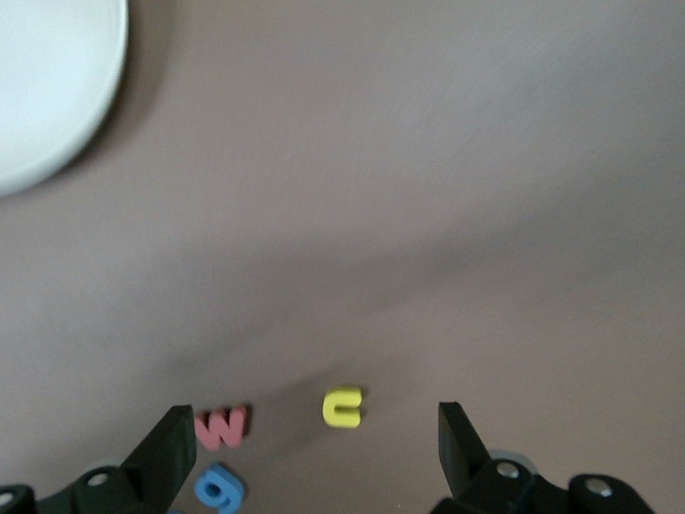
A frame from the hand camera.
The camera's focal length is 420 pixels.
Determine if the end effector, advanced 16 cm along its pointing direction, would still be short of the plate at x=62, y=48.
No
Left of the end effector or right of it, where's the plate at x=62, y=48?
Left
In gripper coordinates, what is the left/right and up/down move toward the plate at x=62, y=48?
14.8 cm left, then 16.9 cm up
